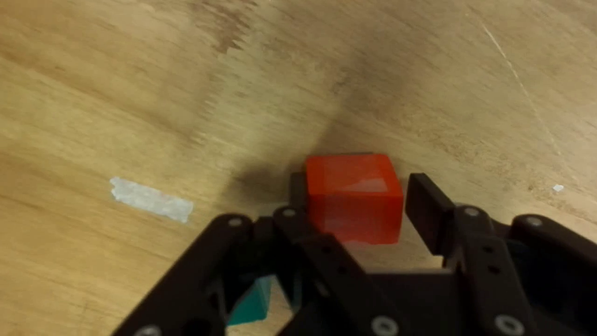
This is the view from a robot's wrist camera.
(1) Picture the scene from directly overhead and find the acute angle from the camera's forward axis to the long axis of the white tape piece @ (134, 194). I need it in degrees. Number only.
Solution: 66
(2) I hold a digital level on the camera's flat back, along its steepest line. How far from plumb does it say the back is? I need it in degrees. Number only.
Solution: 73
